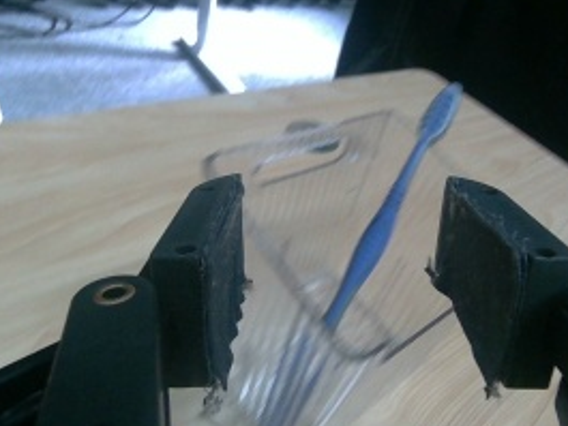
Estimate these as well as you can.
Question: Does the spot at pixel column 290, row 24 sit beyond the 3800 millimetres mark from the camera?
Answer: no

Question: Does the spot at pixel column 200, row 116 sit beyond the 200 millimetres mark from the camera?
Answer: yes

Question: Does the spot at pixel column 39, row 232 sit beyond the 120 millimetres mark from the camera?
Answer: yes

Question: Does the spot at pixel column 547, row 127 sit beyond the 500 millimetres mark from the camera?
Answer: yes

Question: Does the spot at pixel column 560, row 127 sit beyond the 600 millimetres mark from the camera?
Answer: yes

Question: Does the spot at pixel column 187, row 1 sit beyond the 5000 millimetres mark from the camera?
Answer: no

